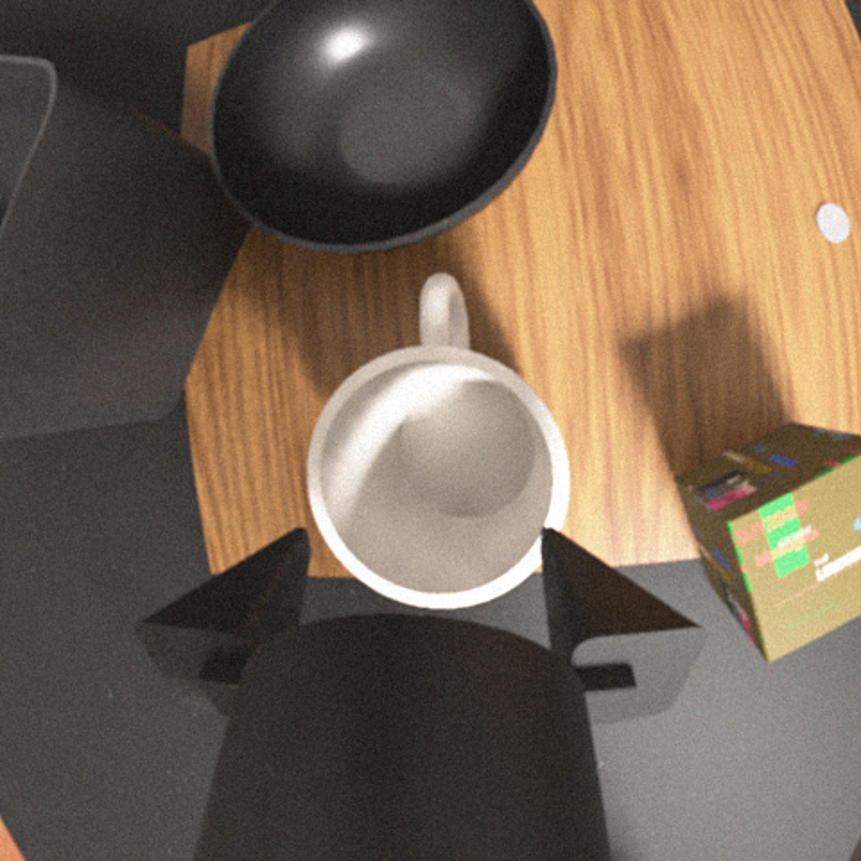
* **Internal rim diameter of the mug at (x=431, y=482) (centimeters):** 7.6
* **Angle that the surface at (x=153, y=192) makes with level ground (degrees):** 90
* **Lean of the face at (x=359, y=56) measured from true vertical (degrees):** 54
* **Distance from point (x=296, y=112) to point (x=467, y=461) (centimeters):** 19.5
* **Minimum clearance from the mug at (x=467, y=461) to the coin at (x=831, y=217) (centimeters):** 16.8
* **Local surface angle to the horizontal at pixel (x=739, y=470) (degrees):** 90
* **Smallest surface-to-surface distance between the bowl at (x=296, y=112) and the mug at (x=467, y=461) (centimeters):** 1.5
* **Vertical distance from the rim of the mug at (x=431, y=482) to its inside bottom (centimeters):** 7.6
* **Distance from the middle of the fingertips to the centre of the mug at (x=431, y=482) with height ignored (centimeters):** 1.0
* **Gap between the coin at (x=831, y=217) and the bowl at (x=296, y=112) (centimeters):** 14.1
